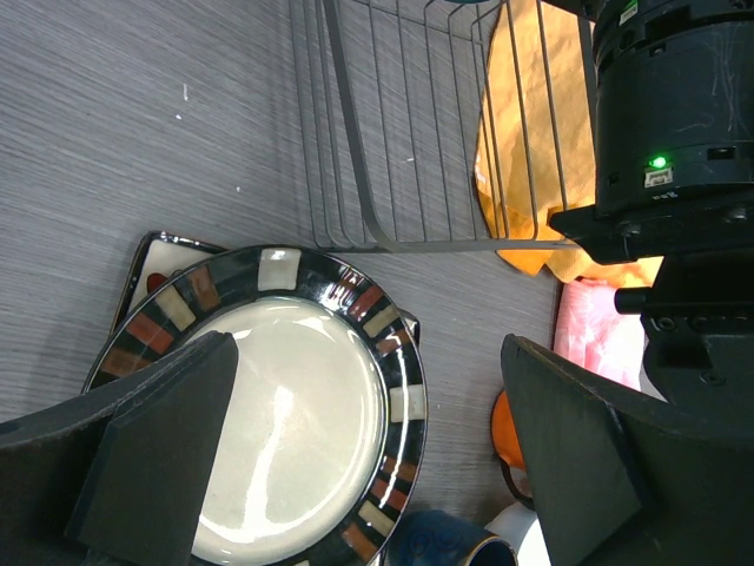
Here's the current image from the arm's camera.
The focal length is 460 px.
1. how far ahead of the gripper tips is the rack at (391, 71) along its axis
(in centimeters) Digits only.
31.3
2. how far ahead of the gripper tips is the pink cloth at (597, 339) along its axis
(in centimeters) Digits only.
18.8
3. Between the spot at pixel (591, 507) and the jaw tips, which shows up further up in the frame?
the jaw tips
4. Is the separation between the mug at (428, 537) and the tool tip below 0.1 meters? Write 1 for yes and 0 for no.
0
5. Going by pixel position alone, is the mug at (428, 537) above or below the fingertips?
below
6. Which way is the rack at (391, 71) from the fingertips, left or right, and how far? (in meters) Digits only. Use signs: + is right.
0.018
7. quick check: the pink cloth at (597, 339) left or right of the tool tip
right
